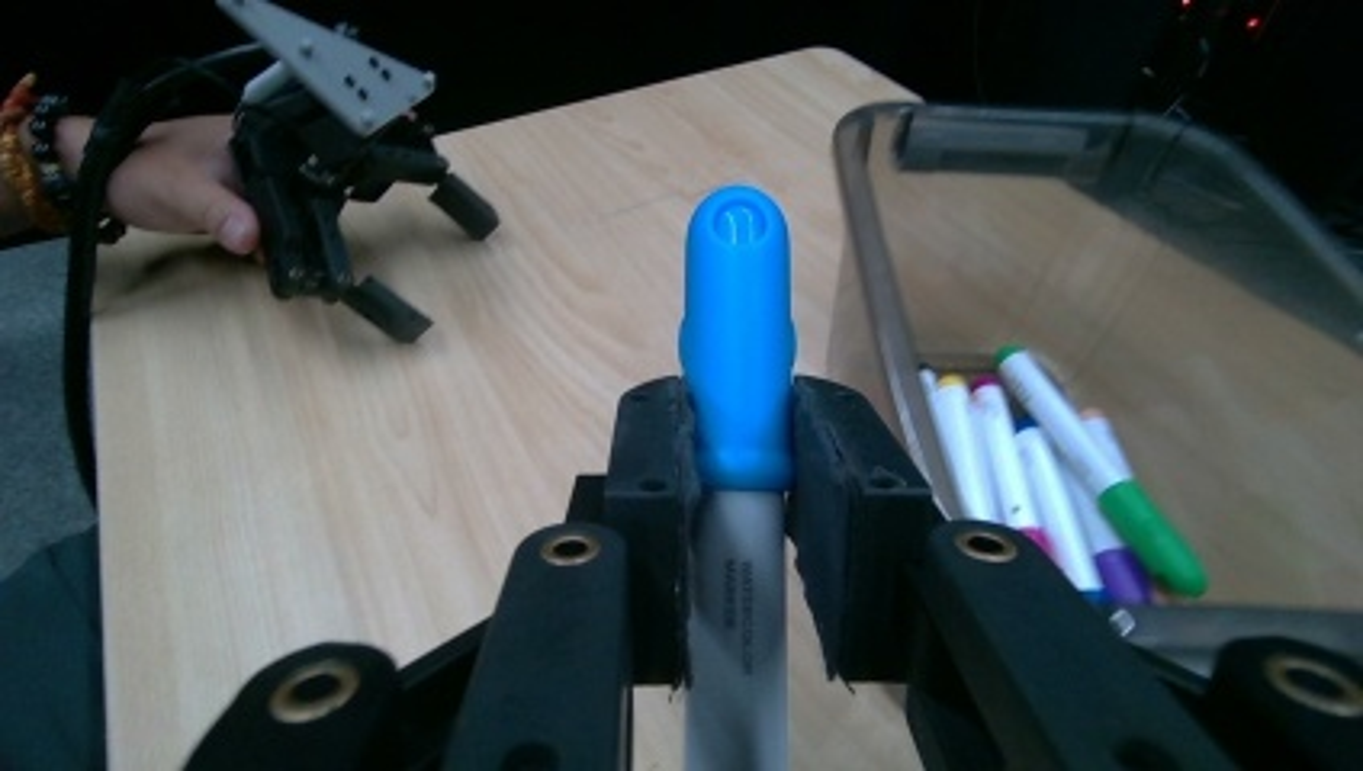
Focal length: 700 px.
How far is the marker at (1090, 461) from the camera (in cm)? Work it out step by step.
True size ≈ 12.7 cm
Edge pixels: (1001, 352), (1196, 591)
Apparent size = √((1196 - 1001)² + (591 - 352)²) = 308 px
Depth = focal length · true size / apparent size = 700 · 12.7 / 308 = 28.9 cm
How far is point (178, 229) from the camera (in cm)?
35.4
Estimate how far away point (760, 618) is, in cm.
9.4
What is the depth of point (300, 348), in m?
0.37
